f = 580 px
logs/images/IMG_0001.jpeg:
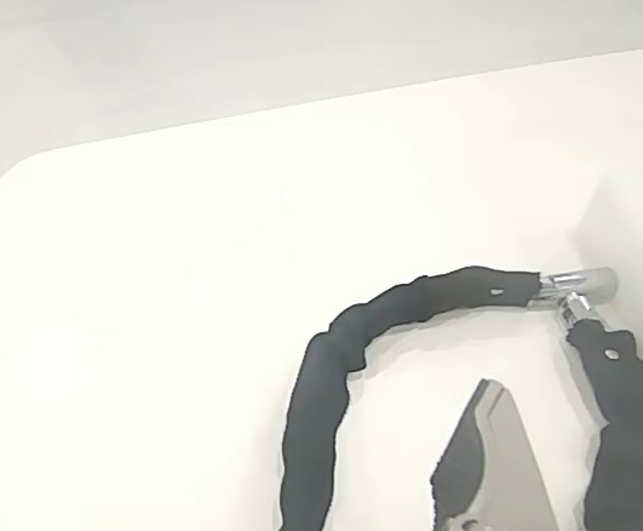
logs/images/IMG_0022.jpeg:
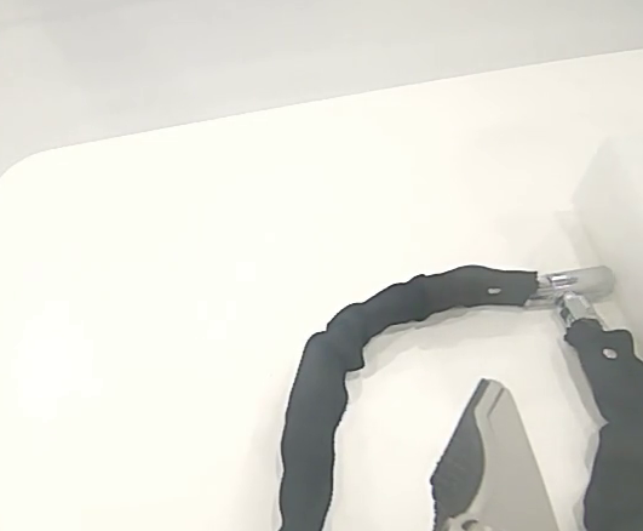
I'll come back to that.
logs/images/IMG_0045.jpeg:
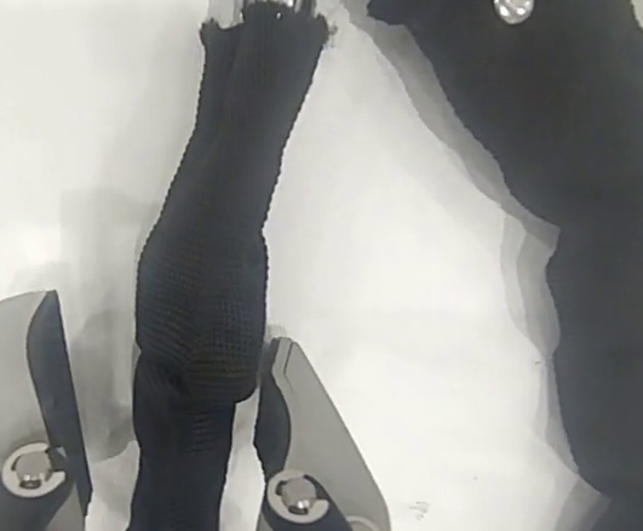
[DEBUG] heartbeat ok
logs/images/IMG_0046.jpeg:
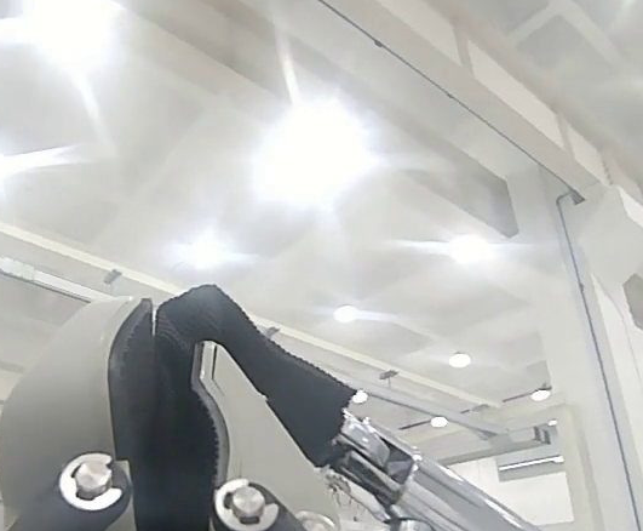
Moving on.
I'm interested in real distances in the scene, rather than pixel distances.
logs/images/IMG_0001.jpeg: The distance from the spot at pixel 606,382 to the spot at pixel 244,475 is 19.7 cm.
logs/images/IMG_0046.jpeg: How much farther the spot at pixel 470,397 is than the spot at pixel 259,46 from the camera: 315.8 cm.
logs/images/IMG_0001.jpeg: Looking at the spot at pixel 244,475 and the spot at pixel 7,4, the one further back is the spot at pixel 7,4.
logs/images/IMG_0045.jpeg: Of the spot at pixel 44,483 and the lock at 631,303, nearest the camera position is the spot at pixel 44,483.
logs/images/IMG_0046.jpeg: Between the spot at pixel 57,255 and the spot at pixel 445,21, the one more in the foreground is the spot at pixel 57,255.
